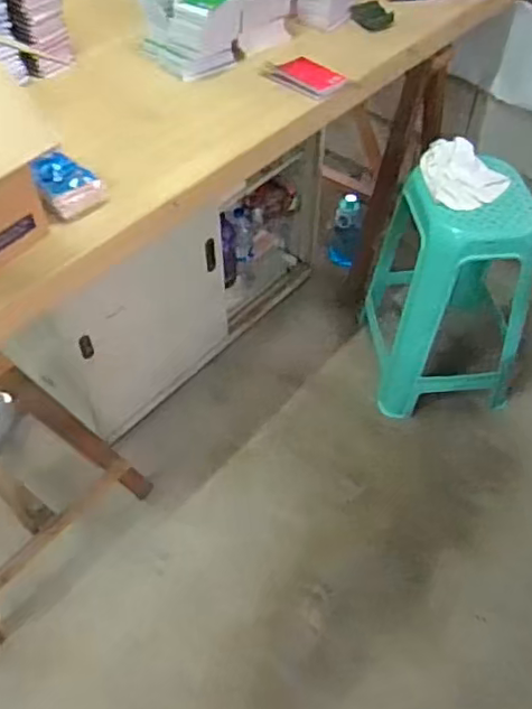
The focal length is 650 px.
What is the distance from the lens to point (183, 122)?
4.016 ft

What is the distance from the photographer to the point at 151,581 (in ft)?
4.877

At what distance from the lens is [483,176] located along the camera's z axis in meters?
1.486

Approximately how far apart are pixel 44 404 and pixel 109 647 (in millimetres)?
591

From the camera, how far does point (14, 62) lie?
4.109 feet

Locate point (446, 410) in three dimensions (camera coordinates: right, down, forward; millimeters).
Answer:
(481, 149, 1722)

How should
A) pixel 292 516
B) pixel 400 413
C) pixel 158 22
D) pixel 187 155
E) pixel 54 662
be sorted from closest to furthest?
pixel 187 155 < pixel 158 22 < pixel 54 662 < pixel 292 516 < pixel 400 413

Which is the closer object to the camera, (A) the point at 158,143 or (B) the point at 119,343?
(A) the point at 158,143

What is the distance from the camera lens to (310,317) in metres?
1.981

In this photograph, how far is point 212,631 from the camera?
139.6 centimetres

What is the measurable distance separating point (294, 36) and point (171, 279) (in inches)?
23.63

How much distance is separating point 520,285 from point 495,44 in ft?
2.371

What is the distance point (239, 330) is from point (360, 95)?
2.651 feet

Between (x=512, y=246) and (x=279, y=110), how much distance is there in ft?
2.023

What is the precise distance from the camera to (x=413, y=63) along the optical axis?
4.674 feet

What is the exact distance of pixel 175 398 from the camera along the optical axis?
1840mm

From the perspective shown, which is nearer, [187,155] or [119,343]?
[187,155]

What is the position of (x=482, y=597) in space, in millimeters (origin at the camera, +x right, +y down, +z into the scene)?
(500, 562, 1489)

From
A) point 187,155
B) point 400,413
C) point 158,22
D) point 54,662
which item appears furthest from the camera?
point 400,413

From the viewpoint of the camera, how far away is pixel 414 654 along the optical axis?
4.794ft

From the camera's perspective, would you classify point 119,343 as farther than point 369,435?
No

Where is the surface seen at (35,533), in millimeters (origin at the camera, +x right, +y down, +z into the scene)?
(-463, 360, 1329)

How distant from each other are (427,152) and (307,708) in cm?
122.3
